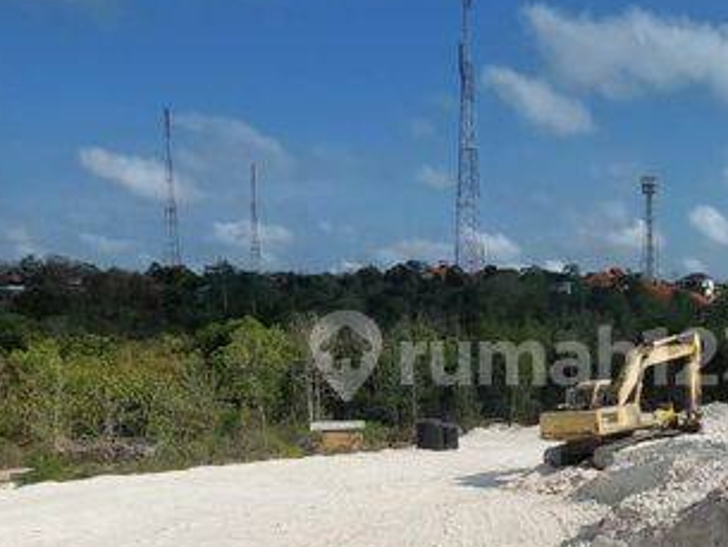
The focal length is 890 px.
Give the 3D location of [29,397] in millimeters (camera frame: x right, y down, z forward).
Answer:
(-7757, 3040, 22942)

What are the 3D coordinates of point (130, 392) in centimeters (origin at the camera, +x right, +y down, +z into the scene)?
(-553, 297, 2295)

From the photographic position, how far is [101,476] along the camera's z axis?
16.6 m

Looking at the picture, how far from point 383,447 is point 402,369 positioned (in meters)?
5.68

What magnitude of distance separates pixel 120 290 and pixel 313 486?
35603 millimetres

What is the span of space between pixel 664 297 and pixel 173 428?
1064 inches

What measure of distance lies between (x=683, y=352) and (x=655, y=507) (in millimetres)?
6650

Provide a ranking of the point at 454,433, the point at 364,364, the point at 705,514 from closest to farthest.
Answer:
the point at 705,514, the point at 454,433, the point at 364,364

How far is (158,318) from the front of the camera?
42.7m

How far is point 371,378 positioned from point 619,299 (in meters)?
17.2

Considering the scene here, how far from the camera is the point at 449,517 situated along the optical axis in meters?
9.62

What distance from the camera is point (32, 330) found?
34921 mm

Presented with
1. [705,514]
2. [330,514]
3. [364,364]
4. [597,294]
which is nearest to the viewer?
[705,514]

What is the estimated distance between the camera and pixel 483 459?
16.4 metres

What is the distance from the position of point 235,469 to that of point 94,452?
5231 millimetres

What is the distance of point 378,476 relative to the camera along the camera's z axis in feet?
47.1

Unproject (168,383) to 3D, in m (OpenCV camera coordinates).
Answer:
(-4.82, 2.85, 23.83)

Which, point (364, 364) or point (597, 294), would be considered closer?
point (364, 364)

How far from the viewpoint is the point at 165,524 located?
10808 millimetres

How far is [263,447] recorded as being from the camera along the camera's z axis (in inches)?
781

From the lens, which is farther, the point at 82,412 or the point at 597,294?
the point at 597,294

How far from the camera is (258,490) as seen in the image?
517 inches

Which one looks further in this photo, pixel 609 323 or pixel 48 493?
pixel 609 323
